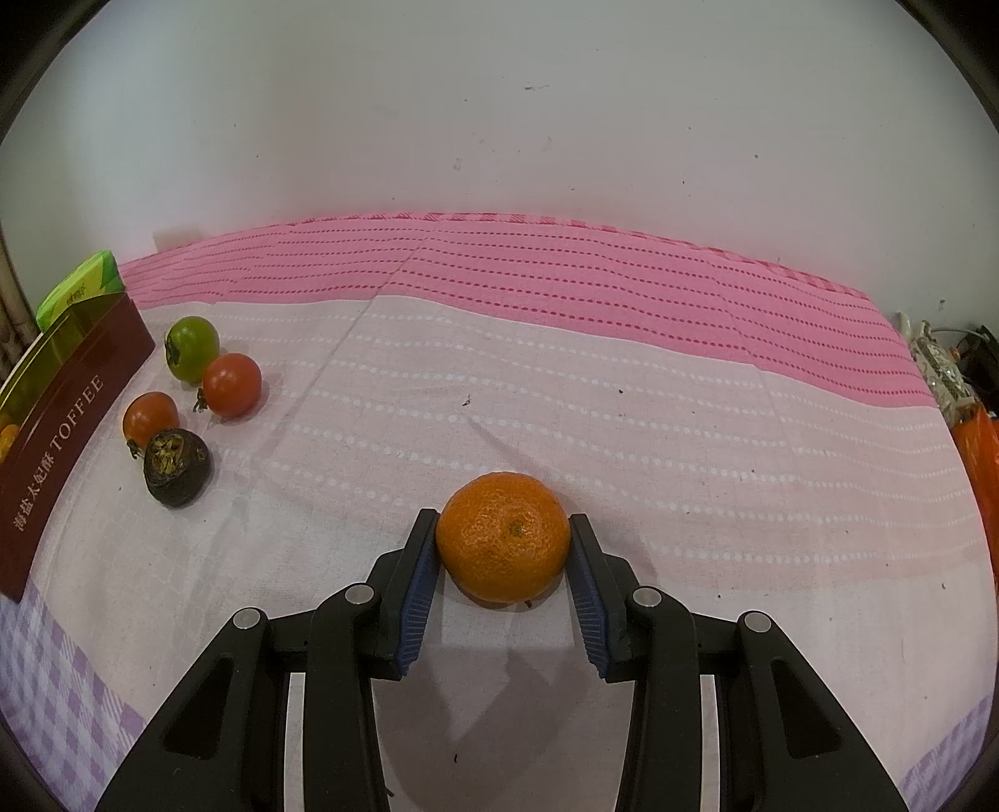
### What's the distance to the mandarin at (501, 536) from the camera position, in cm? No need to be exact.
~10 centimeters

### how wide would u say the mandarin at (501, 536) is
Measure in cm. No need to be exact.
~4 centimeters

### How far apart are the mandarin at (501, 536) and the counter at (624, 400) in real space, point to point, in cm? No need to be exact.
~10 centimeters

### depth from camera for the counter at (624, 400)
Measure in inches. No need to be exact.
~7 inches

